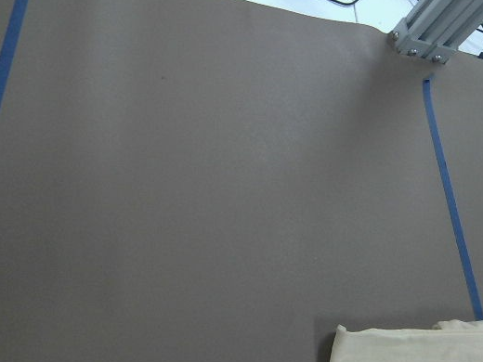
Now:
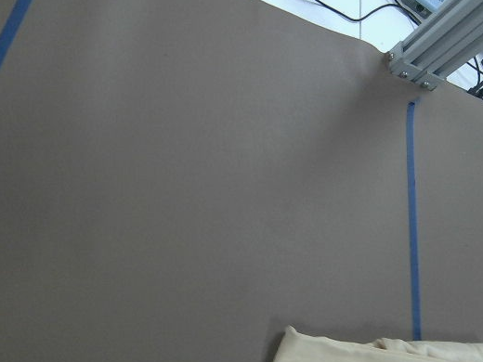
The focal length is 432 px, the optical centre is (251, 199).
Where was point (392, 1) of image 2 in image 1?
out of view
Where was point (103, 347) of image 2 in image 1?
out of view
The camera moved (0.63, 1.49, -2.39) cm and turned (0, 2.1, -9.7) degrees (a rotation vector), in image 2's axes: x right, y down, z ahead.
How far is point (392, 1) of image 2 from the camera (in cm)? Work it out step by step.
Same point in image 1: out of view, so can't triangulate
Estimated depth ≈ 74.7 cm
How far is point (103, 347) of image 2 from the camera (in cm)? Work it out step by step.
Same point in image 1: out of view, so can't triangulate
Estimated depth ≈ 28.5 cm
